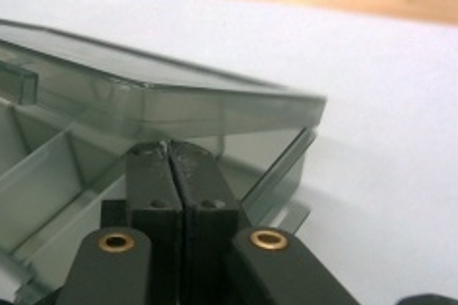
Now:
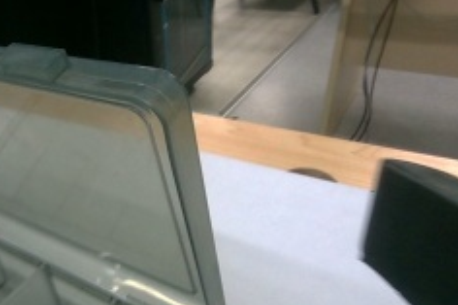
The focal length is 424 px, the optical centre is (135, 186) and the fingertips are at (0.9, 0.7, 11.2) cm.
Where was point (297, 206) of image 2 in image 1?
[402, 46]
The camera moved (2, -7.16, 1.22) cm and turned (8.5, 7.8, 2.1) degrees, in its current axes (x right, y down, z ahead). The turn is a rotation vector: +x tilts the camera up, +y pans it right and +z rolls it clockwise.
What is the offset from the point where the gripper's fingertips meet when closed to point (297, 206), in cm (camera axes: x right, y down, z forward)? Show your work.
In image 1: (402, 46)
Lens distortion: small
With the camera's turn undone = (402, 46) rotated by (-8.5, -7.8, -2.1) degrees = (316, 113)
Shift in y = 113 - 206 = -93 px
Pixels from centre = 113 - 186 = -73 px
Depth = (focal length * move down - pixels from centre * move ahead) / shift = (424 * (-7.16) - (-73) * 1.22) / (-93) = (-3035.84 - (-89.06)) / (-93) = -2946.78 / (-93) = 31.7 cm
Right of the camera = (x - centre x) * depth / focal length = (297 - 135) * 31.7 / 424 = 12.1 cm
Down from the camera = (y - centre y) * depth / focal length = (206 - 186) * 31.7 / 424 = 1.5 cm
Offset = (right, down, depth) - fingertips = (12.1, 1.5, 31.7) - (0.9, 0.7, 11.2) = (11.2, 0.8, 20.5) cm
Would the fingertips close on that exact spot? no
